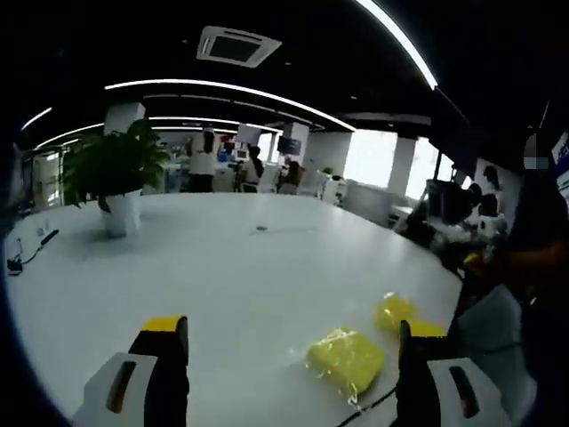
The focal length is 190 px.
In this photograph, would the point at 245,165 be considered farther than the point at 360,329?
Yes

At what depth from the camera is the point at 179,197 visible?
779 mm

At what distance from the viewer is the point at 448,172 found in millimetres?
2632

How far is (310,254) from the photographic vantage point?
1.672ft

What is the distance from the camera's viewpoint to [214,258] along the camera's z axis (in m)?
0.396

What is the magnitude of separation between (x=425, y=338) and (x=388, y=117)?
4691mm

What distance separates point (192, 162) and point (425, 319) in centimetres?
266.9

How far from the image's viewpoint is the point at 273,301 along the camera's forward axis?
0.313 metres

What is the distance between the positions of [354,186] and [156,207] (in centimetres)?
160.2

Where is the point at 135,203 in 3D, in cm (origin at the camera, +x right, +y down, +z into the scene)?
(-44.9, -7.6, 38.9)

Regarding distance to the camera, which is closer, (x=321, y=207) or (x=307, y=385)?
(x=307, y=385)

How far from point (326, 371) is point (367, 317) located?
0.540ft

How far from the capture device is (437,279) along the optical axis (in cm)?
47.7

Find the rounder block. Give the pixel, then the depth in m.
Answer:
(393, 310), 0.277 m

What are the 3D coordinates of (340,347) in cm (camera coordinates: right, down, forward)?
(5.7, 14.3, 19.2)

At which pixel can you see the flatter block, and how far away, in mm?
[345,359], 175 mm

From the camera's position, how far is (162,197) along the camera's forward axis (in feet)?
2.454

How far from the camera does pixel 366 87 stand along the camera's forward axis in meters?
2.605

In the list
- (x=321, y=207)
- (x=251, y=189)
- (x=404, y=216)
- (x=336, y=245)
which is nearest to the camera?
(x=336, y=245)
